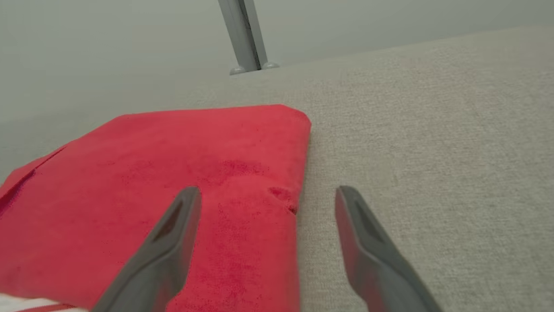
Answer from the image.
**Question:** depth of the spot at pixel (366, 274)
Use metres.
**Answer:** 0.081 m

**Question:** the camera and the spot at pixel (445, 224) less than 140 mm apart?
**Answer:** Nope

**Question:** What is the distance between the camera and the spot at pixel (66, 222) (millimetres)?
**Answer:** 188 mm

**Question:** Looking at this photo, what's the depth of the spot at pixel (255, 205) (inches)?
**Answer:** 6.2 in

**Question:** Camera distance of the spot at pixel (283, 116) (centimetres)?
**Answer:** 22.3 cm

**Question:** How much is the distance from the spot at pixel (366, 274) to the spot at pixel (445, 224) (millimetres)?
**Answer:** 113 mm

